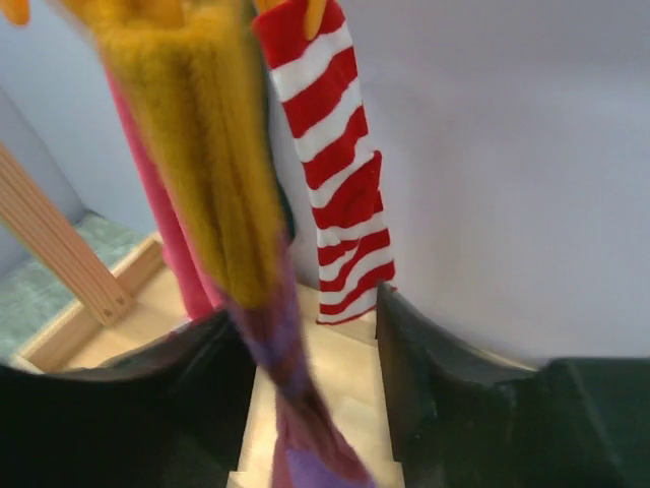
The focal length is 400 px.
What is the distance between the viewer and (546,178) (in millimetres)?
257

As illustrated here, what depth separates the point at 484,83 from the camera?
238 mm

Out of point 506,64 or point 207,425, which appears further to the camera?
point 506,64

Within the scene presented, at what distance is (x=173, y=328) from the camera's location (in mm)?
513

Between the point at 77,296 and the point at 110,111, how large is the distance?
0.232 metres

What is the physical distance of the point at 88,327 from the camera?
0.514 m

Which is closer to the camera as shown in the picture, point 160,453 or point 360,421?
point 160,453

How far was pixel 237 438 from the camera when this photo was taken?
4.23 inches

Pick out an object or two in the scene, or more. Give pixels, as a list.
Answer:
- striped sock (335, 153)

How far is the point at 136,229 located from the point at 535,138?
2.114 feet

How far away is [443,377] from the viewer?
0.062 metres

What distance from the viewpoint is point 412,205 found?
33.1cm

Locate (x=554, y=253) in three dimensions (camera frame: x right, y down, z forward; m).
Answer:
(0.163, 0.008, 0.291)

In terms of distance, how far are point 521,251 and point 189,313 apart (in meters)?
0.354

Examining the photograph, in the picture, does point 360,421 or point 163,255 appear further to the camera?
point 163,255

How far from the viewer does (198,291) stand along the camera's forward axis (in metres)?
0.429

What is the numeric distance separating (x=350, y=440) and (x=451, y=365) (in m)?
0.358

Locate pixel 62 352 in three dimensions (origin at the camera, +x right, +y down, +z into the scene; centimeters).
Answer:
(-33.6, 13.7, 49.1)
